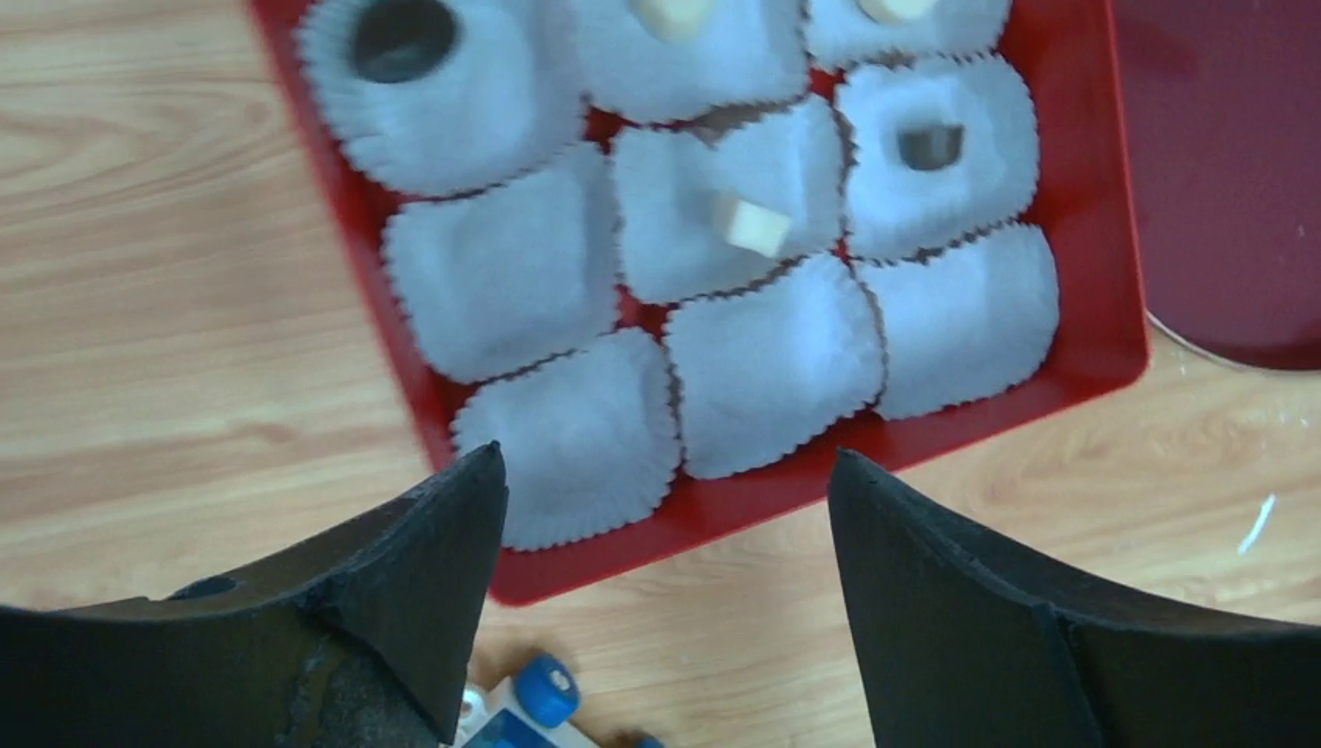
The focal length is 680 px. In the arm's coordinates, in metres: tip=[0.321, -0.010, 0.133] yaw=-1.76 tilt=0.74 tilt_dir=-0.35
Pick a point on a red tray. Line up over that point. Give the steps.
Red tray: at (1086, 127)
Where the gripper would land: (624, 379)
Offset right in the image: about 0.161 m
Offset up in the image: about 0.095 m
Image right, in the arm's axes = (cos(yaw), sin(yaw)) = (cos(-1.76), sin(-1.76)) = (-0.188, -0.982)
Image up, in the arm's axes = (-sin(yaw), cos(yaw)) = (0.982, -0.188)
Move = offset right * image right + offset up * image up = 0.161 * (-0.188, -0.982) + 0.095 * (0.982, -0.188) = (0.063, -0.176) m
Goal = tip + move = (0.321, -0.010) + (0.063, -0.176) = (0.384, -0.186) m
Distance to move = sqrt(0.063^2 + (-0.176)^2) = 0.187 m
Lined up before the move (within 0.02 m)? 0.187 >= 0.02, so no
